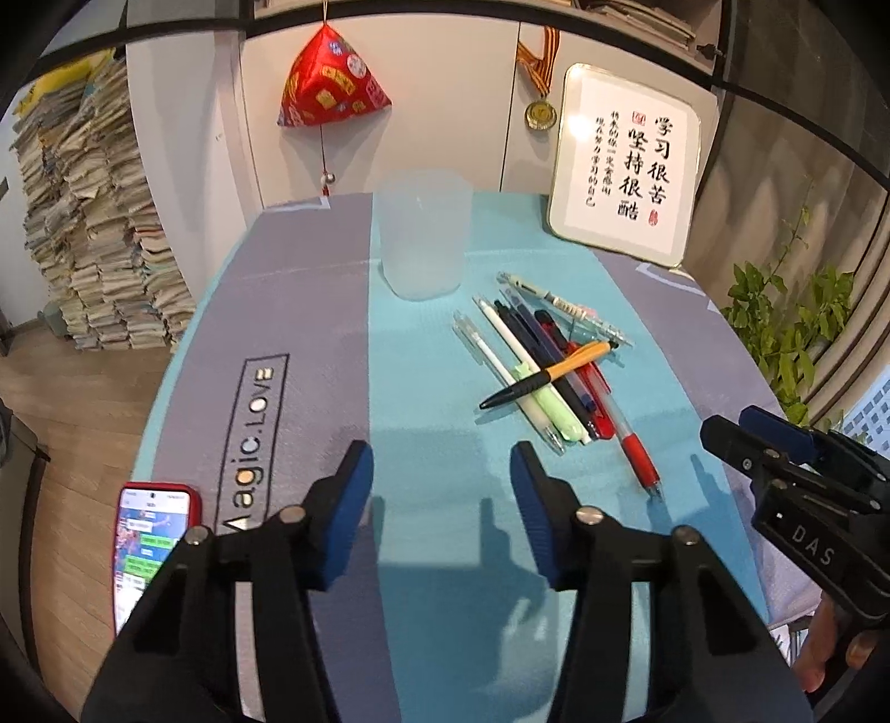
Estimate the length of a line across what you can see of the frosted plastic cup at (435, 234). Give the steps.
Physical size ≈ 7.2 cm
Endpoints: (379, 234), (469, 234)
Size in pixels = 469 - 379 = 90 px
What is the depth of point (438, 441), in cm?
20.3
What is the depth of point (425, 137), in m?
0.55
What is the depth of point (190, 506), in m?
0.15
